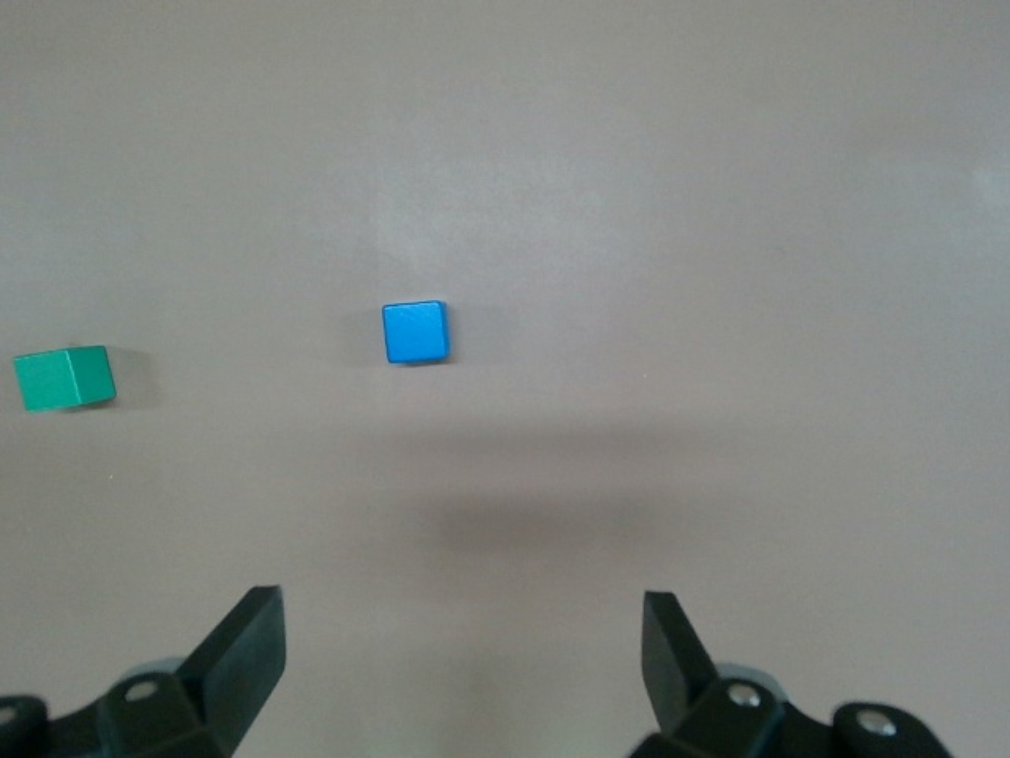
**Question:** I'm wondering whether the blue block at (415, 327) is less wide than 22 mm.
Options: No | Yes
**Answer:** No

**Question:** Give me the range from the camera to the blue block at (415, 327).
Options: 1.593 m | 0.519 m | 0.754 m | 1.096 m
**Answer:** 0.519 m

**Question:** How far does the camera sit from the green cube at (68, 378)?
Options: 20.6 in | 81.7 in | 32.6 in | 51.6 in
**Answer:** 20.6 in

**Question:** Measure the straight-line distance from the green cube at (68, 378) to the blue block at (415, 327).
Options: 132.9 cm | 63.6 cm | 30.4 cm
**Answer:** 30.4 cm

